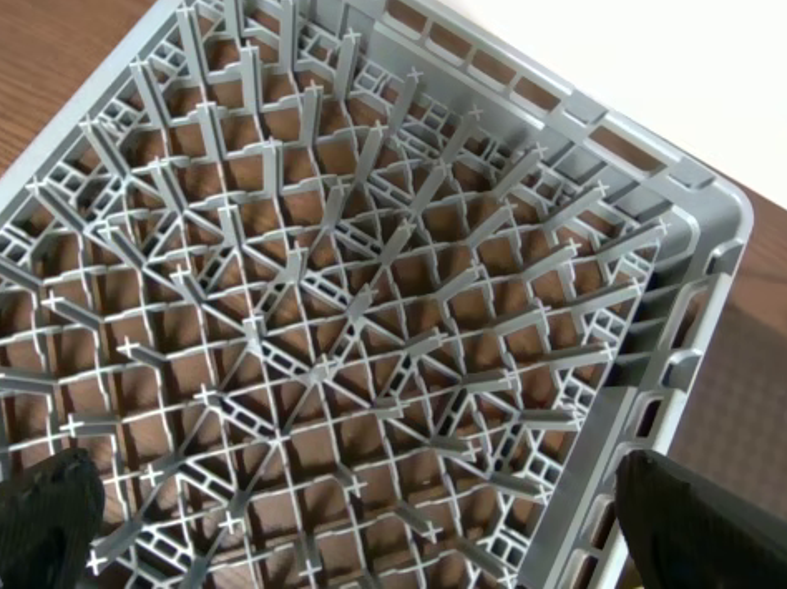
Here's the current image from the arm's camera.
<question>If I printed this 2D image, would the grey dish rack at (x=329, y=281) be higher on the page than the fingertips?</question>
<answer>yes</answer>
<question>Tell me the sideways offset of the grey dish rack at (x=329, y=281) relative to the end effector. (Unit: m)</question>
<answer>0.020 meters left</answer>
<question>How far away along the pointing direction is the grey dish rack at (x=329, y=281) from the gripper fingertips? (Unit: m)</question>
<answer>about 0.323 meters</answer>
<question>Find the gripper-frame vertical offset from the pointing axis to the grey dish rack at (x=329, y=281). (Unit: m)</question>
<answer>0.112 meters down</answer>
